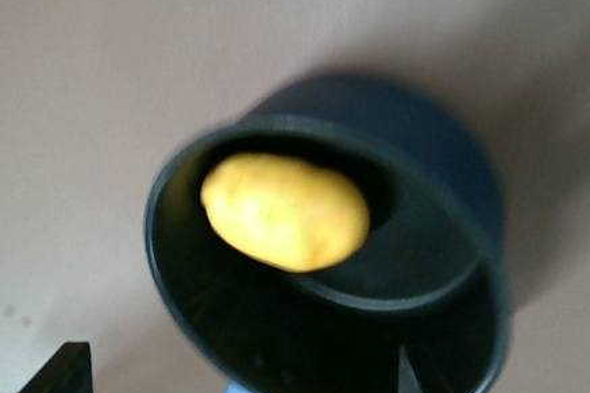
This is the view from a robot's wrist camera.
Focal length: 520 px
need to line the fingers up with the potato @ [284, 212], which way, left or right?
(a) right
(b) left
a
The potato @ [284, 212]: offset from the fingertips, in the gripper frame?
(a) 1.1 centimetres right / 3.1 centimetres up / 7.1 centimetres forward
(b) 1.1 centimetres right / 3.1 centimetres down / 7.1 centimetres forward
a
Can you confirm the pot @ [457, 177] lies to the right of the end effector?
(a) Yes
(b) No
a
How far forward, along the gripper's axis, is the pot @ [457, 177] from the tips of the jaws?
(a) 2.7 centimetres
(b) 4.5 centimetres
b
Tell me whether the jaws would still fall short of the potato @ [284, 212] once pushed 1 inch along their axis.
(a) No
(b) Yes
b
